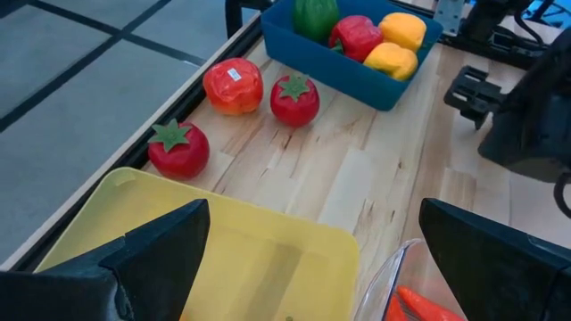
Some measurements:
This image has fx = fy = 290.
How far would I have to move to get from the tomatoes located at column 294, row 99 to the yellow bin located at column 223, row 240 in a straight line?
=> 7.5 inches
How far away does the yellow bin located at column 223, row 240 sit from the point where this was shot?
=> 12.7 inches
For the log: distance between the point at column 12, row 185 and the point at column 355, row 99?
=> 59.6 inches
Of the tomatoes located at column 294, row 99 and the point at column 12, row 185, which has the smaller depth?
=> The tomatoes located at column 294, row 99
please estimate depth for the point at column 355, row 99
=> 18.0 inches
